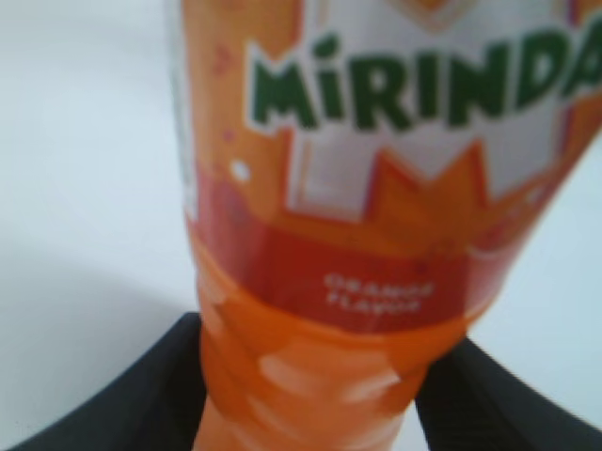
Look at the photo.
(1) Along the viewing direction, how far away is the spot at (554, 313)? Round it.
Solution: 20cm.
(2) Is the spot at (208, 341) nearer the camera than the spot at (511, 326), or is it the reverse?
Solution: The spot at (208, 341).
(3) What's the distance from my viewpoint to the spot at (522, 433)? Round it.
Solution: 7cm.
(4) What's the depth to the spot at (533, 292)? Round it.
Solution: 20cm.
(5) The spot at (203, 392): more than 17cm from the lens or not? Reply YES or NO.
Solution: NO.
